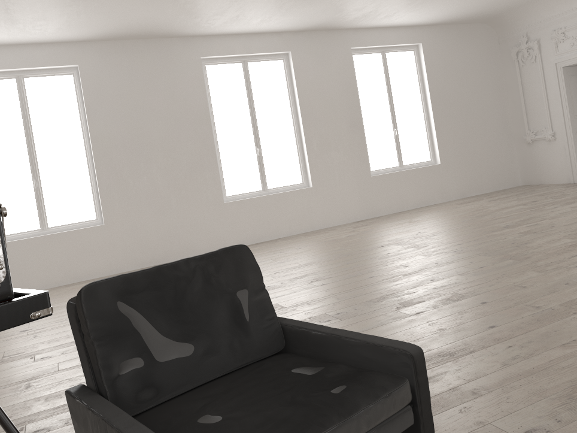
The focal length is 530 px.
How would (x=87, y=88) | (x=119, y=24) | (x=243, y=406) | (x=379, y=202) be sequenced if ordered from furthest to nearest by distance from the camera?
(x=379, y=202), (x=87, y=88), (x=119, y=24), (x=243, y=406)

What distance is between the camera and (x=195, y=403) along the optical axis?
1939 millimetres

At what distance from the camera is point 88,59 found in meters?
8.43

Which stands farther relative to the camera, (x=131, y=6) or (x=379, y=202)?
(x=379, y=202)

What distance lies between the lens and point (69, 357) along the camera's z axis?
4496 millimetres

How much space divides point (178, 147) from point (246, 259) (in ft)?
22.9

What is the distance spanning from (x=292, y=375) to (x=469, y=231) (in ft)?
19.5

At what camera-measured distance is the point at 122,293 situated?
81.6 inches

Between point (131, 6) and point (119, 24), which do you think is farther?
point (119, 24)

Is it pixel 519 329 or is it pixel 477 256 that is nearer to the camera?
pixel 519 329

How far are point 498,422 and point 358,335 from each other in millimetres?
884

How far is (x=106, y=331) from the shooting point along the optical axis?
6.55 ft

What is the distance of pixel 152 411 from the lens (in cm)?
197

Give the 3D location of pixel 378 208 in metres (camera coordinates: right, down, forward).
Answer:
(1.82, -0.16, 10.74)

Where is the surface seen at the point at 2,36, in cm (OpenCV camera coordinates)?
(-419, -262, 751)

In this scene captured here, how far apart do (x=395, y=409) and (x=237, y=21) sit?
798 cm

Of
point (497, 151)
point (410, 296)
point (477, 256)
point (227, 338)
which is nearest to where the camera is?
point (227, 338)

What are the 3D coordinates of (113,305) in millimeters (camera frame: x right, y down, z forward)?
(-664, 336, 2034)

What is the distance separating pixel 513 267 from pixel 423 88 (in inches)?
279

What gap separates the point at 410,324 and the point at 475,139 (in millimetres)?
8830

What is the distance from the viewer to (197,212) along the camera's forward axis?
924cm

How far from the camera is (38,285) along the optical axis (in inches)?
325

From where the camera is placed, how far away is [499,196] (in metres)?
10.9
